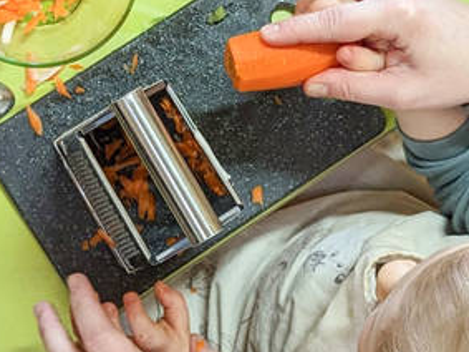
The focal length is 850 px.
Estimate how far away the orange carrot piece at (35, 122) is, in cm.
74.4
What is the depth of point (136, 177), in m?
0.723
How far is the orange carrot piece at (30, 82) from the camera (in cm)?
74.2
